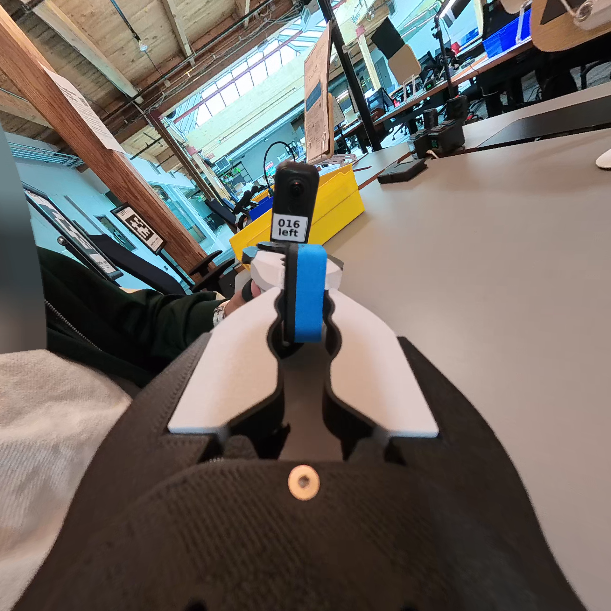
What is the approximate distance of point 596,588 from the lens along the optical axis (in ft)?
0.31

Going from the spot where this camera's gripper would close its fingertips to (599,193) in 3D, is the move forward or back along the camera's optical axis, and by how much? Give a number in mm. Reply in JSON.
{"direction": "forward", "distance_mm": 102}

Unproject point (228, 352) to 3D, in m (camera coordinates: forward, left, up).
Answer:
(0.086, 0.026, -0.016)

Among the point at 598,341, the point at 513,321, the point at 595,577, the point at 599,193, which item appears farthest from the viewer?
the point at 599,193

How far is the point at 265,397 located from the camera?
72 millimetres

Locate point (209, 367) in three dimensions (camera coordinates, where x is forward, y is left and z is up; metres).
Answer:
(0.081, 0.030, -0.020)

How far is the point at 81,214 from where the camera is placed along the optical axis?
14.287 feet

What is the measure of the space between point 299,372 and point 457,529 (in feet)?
0.79

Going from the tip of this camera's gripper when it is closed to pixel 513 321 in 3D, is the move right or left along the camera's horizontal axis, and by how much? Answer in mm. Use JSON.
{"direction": "right", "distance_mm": 157}

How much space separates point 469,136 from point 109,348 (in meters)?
0.83

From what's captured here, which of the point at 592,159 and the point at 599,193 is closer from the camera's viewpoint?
the point at 599,193

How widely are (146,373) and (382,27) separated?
2946 millimetres

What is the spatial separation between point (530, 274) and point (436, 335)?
0.09 metres

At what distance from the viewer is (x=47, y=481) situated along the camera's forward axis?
0.19m

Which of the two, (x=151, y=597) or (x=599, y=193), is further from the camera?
(x=599, y=193)

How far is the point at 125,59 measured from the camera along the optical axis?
4019 mm

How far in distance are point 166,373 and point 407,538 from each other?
0.234 ft

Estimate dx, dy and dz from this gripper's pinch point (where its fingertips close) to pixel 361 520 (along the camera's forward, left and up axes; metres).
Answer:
(-0.100, -0.010, -0.045)

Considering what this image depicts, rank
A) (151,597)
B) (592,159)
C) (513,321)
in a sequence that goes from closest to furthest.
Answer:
(151,597), (513,321), (592,159)

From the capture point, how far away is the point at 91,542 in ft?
0.15

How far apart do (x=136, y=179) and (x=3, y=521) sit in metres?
1.89

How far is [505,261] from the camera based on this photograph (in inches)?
9.61

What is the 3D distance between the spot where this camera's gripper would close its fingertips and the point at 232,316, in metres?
0.05

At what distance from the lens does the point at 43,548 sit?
6.57 inches

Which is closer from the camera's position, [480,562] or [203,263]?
[480,562]

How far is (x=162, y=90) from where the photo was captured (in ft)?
15.55

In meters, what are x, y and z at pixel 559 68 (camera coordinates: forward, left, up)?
(1.320, -1.307, 1.220)
